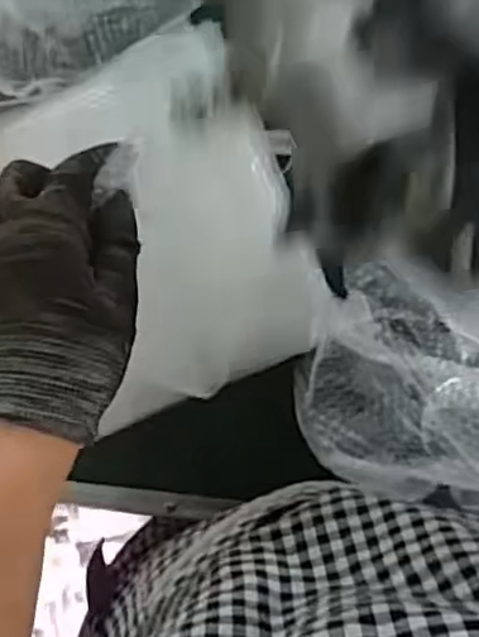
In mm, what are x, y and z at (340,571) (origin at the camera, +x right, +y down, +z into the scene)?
(40, 103, 326)

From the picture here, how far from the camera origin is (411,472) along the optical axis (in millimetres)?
435

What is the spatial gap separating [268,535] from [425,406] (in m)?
0.135

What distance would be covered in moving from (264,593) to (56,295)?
0.144 m

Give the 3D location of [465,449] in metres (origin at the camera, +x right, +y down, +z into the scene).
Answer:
(0.119, 0.070, 0.434)

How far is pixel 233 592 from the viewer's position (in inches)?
12.24

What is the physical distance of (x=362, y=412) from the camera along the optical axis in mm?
467

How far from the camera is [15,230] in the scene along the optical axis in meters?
0.321

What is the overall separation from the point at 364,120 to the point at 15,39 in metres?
0.366

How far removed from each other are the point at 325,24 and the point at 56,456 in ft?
0.642

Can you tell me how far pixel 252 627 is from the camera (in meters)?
0.292

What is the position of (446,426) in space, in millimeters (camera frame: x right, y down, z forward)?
(111, 59, 442)

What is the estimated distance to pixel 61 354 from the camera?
0.309 meters

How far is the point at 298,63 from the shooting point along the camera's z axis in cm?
20.3

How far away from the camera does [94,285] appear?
321mm

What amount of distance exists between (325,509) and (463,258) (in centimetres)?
16.6

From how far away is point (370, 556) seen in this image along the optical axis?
32.4 centimetres
